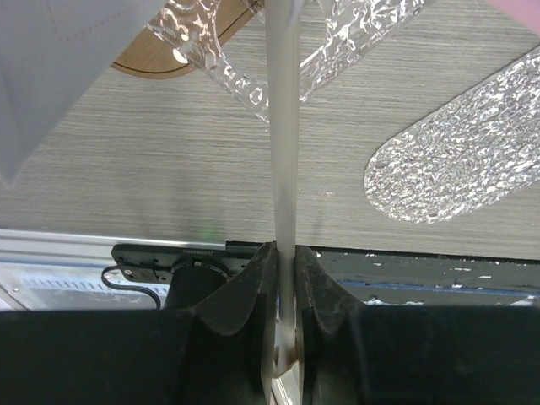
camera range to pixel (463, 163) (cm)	28.5
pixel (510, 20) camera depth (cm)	20.4
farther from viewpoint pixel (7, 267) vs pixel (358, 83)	pixel (7, 267)
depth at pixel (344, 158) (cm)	29.4
